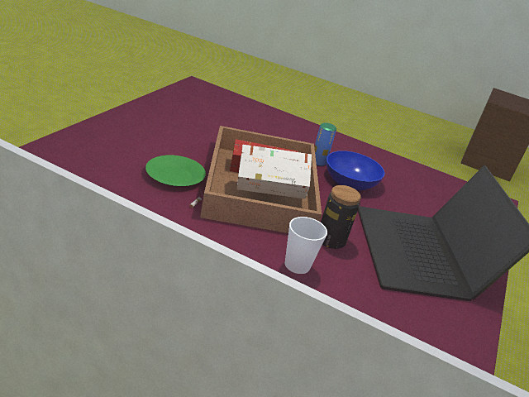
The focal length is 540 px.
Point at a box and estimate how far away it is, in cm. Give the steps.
Pixel: (274, 171)
Edge pixels: (240, 167), (309, 176)
Size in pixels = sqrt((309 - 240)^2 + (176 - 167)^2) = 70 px
Physical size ≈ 18.5 cm
Depth = focal length * physical size / size in pixels = 540 * 18.5 / 70 = 142.7 cm
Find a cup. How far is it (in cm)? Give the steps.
Pixel: (302, 246)
Edge pixels: (288, 269), (313, 219)
Size in pixels = sqrt((313 - 288)^2 + (269 - 219)^2) = 56 px
Physical size ≈ 13.0 cm
Depth = focal length * physical size / size in pixels = 540 * 13.0 / 56 = 125.4 cm
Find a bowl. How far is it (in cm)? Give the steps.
Pixel: (354, 169)
Edge pixels: (326, 162), (381, 179)
Size in pixels = sqrt((381 - 326)^2 + (179 - 162)^2) = 58 px
Physical size ≈ 17.9 cm
Depth = focal length * physical size / size in pixels = 540 * 17.9 / 58 = 166.7 cm
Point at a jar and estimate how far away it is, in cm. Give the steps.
Pixel: (340, 215)
Edge pixels: (328, 246), (348, 187)
Size in pixels = sqrt((348 - 328)^2 + (246 - 187)^2) = 62 px
Physical size ≈ 15.9 cm
Depth = focal length * physical size / size in pixels = 540 * 15.9 / 62 = 138.5 cm
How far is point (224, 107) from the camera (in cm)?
198.4
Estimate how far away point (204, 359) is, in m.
1.101
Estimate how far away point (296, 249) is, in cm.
121.9
